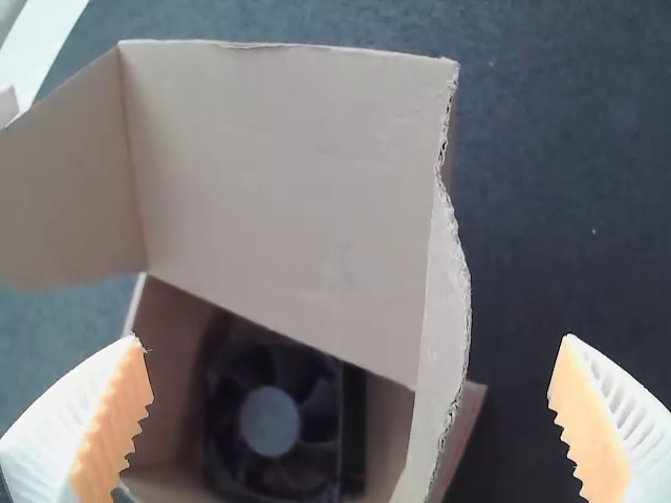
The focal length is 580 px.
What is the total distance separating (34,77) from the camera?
53.9cm

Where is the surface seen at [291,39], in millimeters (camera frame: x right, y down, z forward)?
(-38, -168, 402)

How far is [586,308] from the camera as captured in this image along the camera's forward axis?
0.282 meters

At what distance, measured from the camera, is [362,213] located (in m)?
0.197

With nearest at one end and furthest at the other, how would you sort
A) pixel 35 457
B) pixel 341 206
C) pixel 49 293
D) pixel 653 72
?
1. pixel 35 457
2. pixel 341 206
3. pixel 653 72
4. pixel 49 293

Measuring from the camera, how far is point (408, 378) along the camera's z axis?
21.9cm

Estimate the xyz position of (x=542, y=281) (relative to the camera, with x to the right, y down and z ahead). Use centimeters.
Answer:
(10.7, 0.9, 29.5)

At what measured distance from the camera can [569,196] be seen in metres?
0.297

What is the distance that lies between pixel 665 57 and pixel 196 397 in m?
0.365

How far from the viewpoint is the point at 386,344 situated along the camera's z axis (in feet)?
0.710

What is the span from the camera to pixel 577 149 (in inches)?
11.78

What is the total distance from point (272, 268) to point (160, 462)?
6.78 inches

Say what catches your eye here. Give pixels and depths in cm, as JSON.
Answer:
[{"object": "fan", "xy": [275, 420], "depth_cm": 30.7}]

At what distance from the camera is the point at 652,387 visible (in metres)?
0.257

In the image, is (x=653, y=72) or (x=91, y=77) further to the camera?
(x=653, y=72)

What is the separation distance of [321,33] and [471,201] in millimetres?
175

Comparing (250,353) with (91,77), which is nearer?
(91,77)

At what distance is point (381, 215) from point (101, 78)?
0.138 metres
